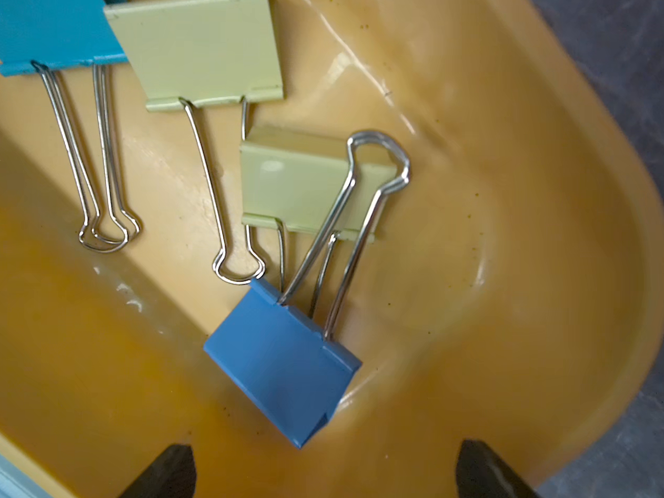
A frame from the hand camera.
To bring the fingertips to the teal clip at column 29, row 9, the gripper must move 9.7 cm to the left, 10.6 cm up and 7.5 cm forward.
To bring the fingertips to the yellow clip at column 298, row 178, the gripper must move 0.9 cm to the left, 5.9 cm up and 5.6 cm forward.
To bring the fingertips to the blue clip at column 280, row 359, the gripper must move 1.5 cm to the left, 0.2 cm up and 3.8 cm forward.
